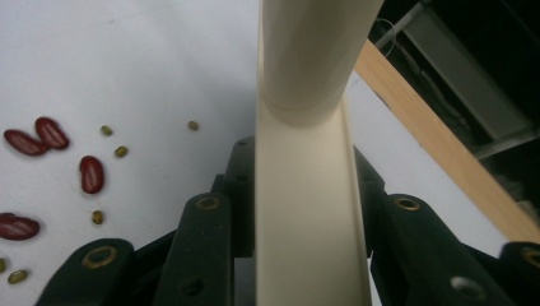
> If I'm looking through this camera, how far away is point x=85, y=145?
128 mm
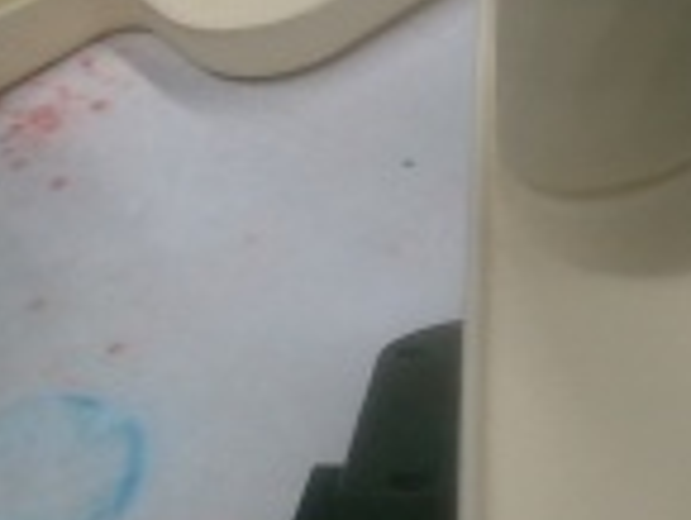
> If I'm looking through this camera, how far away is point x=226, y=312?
247 mm
